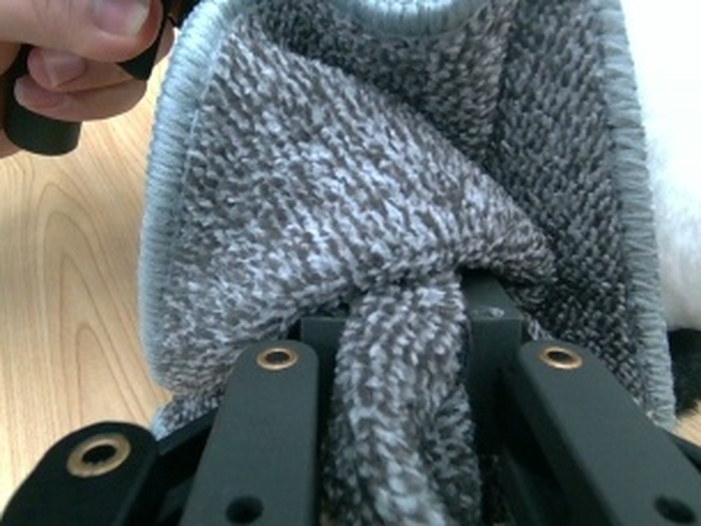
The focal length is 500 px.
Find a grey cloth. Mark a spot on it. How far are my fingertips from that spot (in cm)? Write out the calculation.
Where the fingertips would meet: pixel (387, 288), depth ≈ 11.2 cm
Grey cloth: pixel (398, 138), depth ≈ 8.2 cm
Forward = object depth - fingertip depth = 8.2 - 11.2 = -3.0 cm
Right of the fingertips ≈ -0.1 cm
Down from the fingertips ≈ -2.7 cm
Straight-line distance = sqrt(forward^2 + right^2 + down^2) = sqrt((-3.0)^2 + (-0.1)^2 + (-2.7)^2) = 4.0 cm
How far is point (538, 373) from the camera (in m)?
0.070
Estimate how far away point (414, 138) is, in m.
0.083
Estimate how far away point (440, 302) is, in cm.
8.0
